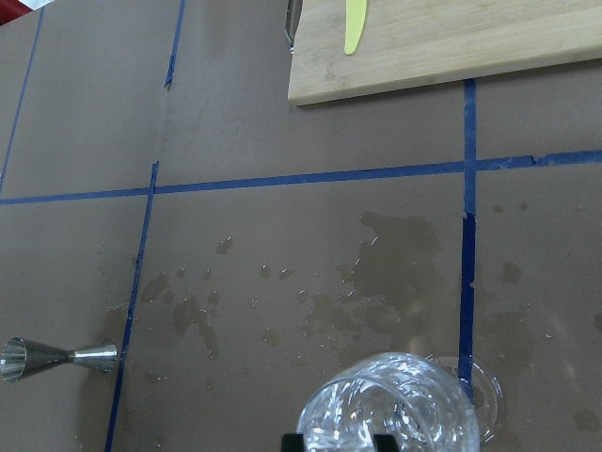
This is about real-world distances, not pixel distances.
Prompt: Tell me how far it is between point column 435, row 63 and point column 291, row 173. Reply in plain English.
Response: Around 17.9cm, point to point.

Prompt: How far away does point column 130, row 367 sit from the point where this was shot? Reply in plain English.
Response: About 52.7cm from the camera.

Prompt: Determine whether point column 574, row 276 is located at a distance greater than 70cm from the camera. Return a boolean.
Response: false

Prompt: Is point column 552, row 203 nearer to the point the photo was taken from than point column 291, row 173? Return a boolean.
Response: true

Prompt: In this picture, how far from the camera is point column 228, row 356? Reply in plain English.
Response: Roughly 46.1cm from the viewpoint.

